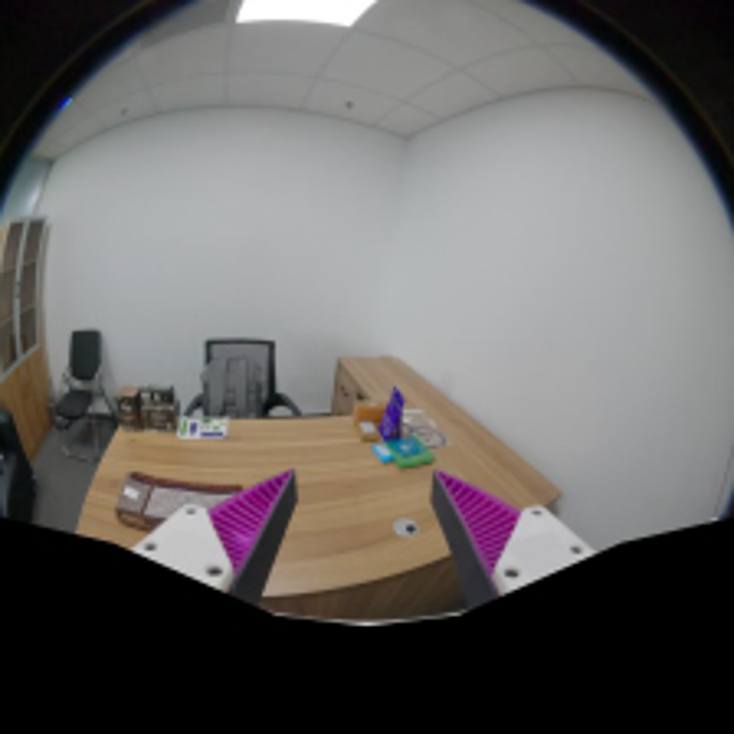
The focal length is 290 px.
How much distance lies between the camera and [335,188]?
1.846 metres

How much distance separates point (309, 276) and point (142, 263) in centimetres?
130.6

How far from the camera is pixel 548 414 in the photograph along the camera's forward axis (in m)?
1.010

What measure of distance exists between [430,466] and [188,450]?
2.735 feet

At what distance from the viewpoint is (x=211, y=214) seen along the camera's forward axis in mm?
1564

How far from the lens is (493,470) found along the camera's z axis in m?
0.963

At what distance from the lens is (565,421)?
0.932m

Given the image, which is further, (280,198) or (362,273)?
(362,273)

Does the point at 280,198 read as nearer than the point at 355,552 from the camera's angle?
No

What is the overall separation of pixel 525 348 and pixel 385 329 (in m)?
1.308

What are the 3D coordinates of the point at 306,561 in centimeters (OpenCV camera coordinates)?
(-13.7, 44.0, 52.2)

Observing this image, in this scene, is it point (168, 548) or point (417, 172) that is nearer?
point (168, 548)

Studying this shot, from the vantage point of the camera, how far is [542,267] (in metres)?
1.008

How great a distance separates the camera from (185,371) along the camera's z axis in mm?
1850

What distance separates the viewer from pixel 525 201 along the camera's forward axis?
3.347 ft

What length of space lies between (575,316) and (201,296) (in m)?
2.173

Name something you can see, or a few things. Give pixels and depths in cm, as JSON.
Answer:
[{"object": "black office chair", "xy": [244, 371], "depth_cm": 138.9}, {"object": "long wooden desk", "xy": [329, 493], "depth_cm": 76.0}]

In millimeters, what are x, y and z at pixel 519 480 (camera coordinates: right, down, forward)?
(572, 430, 908)
